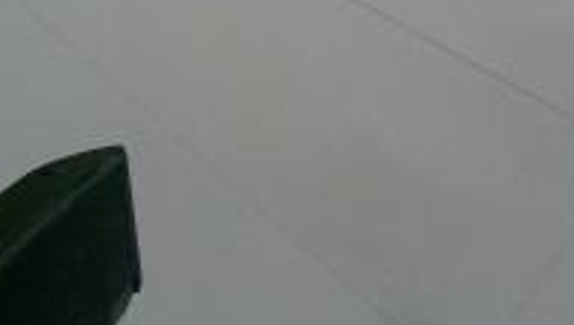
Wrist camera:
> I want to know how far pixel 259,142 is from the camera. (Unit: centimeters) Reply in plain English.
24.6 cm or so.
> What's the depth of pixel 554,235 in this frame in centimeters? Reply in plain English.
Estimated at 19.1 cm.
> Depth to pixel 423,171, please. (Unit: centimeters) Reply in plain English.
Estimated at 21.8 cm.
